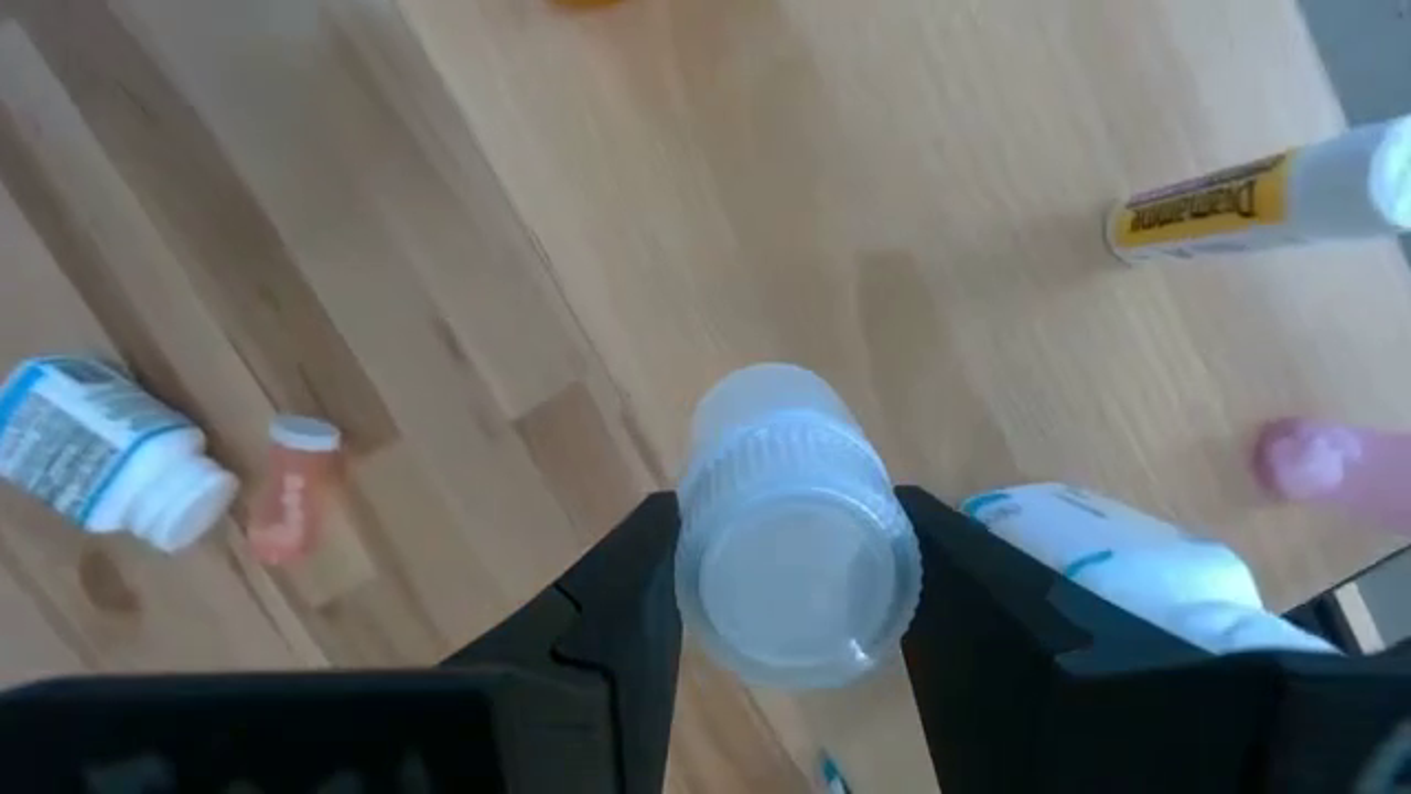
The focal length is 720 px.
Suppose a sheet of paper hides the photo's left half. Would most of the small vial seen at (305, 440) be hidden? yes
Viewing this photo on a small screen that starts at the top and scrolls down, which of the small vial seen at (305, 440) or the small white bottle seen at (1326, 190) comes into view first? the small white bottle
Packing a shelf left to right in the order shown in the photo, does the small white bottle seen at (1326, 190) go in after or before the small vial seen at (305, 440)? after
